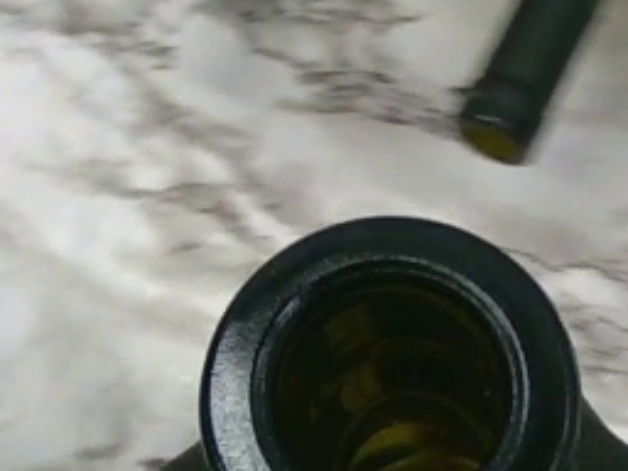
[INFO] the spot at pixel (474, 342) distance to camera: 11 cm.
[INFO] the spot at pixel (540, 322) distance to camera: 10 cm.
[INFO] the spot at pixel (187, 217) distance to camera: 40 cm.
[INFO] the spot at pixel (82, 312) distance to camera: 39 cm.
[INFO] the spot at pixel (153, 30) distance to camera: 43 cm.
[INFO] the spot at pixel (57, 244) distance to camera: 40 cm.
